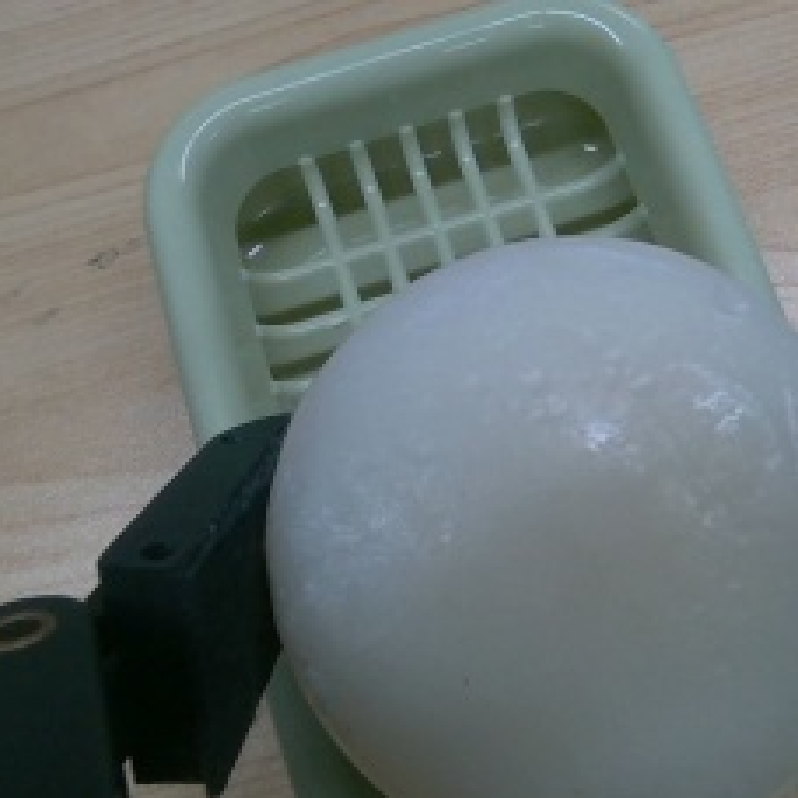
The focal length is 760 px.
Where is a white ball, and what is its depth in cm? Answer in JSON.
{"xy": [582, 516], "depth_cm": 6.8}
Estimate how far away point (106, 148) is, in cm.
15.0
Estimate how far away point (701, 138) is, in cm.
11.4
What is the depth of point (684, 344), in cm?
7.2
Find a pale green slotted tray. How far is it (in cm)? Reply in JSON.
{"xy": [467, 134], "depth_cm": 12.9}
